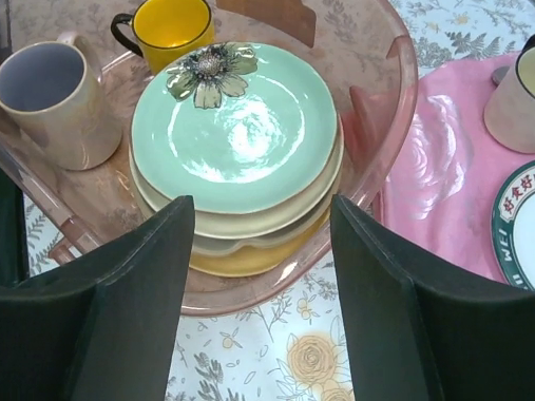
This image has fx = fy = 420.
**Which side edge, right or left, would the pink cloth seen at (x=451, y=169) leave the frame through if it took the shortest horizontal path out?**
right

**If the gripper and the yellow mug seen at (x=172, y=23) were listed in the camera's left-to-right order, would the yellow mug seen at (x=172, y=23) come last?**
no

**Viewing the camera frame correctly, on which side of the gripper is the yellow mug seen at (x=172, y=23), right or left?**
left

